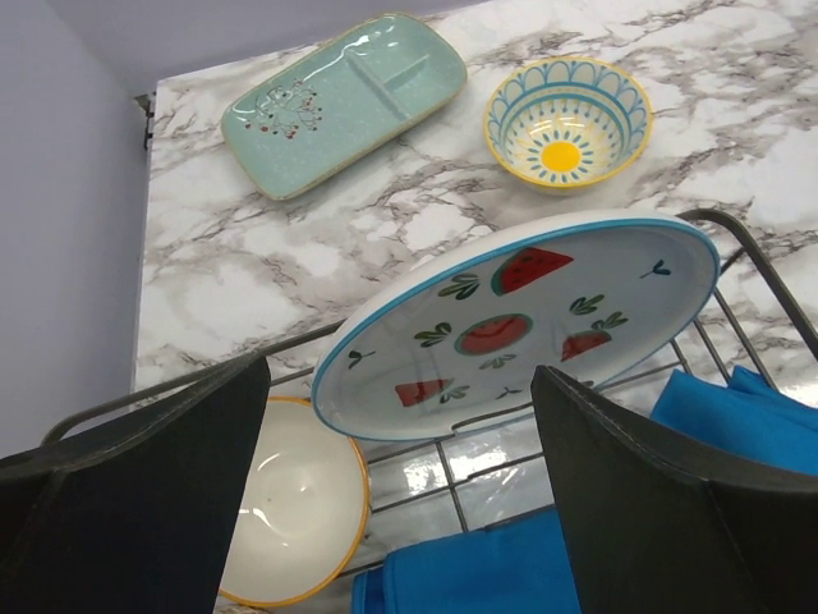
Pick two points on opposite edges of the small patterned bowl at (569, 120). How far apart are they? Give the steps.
Real size ≈ 12.1 cm
Opposite edges: (489, 144), (647, 99)
Size in the image = √((647 - 489)² + (144 - 99)²) = 164 px
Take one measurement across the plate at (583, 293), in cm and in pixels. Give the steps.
Real size ≈ 18.4 cm
Opposite edges: (315, 405), (708, 240)
Size in the image = √((708 - 315)² + (405 - 240)²) = 426 px
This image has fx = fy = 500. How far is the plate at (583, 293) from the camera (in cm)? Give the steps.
Depth = focal length × real size / size in the image = 500 × 18.4 / 426 = 21.6 cm
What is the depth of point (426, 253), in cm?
41.1
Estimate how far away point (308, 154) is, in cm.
45.6
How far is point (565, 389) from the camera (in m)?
0.123
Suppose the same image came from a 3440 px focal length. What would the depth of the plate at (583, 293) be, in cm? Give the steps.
Depth = focal length × real size / size in the image = 3440 × 18.4 / 426 = 148.6 cm
